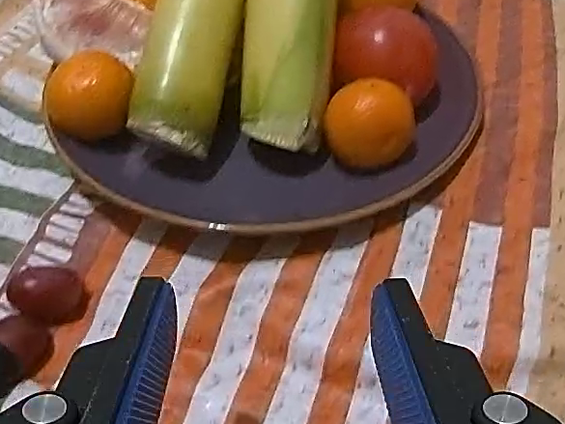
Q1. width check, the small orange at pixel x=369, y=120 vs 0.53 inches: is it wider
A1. yes

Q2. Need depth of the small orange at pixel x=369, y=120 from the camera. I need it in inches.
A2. 8.4

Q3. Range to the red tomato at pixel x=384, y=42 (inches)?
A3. 9.1

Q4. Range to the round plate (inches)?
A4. 8.9

